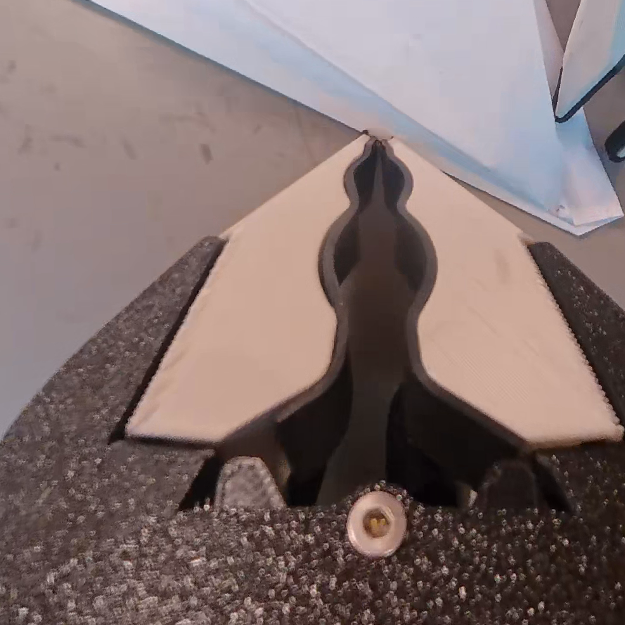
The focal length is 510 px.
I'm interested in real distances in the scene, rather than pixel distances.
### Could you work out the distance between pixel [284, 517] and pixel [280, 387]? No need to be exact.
2cm

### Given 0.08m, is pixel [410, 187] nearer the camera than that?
no

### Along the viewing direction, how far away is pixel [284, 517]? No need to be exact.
6cm

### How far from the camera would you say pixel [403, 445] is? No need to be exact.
15cm

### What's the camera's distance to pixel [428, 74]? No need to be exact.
15cm

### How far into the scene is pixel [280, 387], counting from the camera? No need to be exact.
8cm

